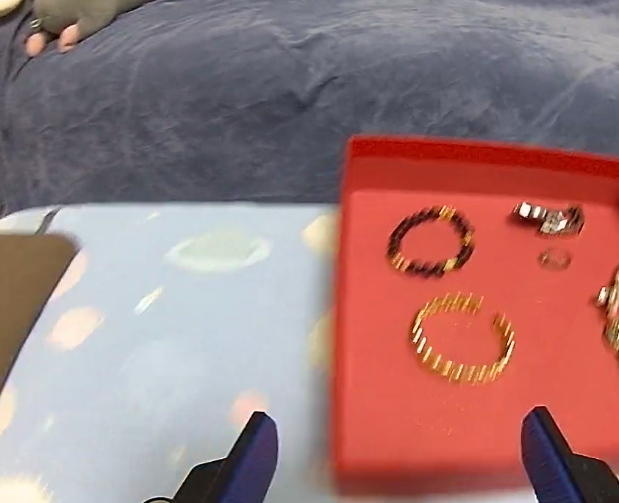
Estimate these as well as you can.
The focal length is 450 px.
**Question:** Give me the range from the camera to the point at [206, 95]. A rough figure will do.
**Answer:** 73 cm

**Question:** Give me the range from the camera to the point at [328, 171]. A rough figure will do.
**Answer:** 77 cm

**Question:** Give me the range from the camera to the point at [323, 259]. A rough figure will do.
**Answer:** 31 cm

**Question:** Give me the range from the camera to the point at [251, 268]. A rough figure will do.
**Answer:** 30 cm

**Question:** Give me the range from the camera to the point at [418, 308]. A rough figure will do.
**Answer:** 27 cm

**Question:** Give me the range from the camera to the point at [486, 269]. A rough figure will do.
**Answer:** 29 cm

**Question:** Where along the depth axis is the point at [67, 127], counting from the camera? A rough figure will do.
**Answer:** 79 cm

